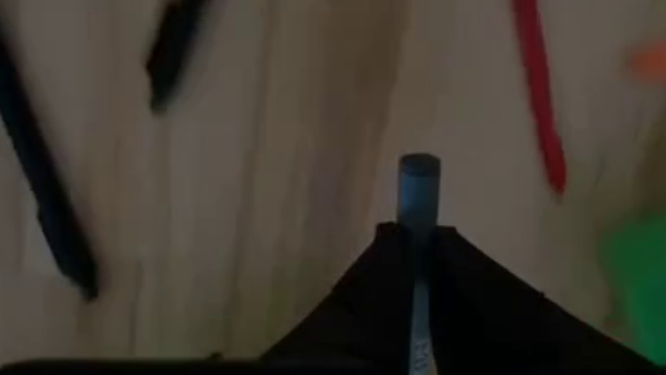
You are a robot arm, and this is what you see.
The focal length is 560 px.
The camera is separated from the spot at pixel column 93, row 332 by 252 mm.
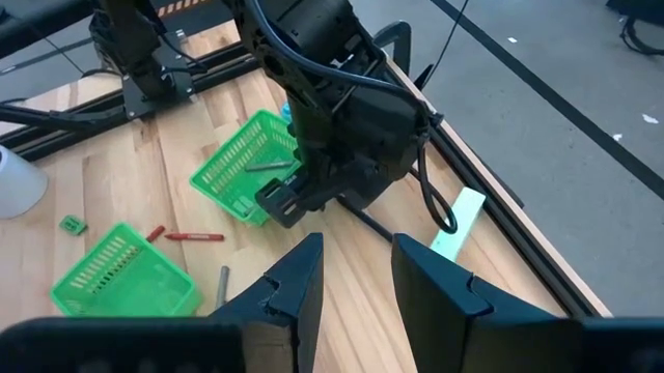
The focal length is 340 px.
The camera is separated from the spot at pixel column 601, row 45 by 1689 mm.
